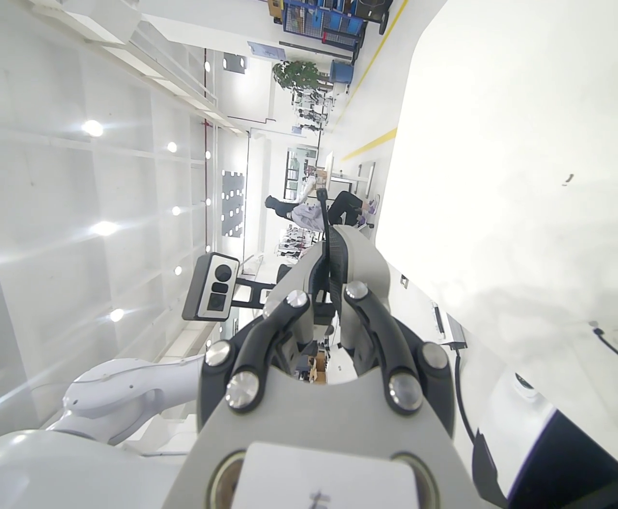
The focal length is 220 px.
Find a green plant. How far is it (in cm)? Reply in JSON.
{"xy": [290, 74], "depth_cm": 490.1}
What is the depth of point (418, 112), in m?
0.517
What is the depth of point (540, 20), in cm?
25.6
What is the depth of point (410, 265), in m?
0.477
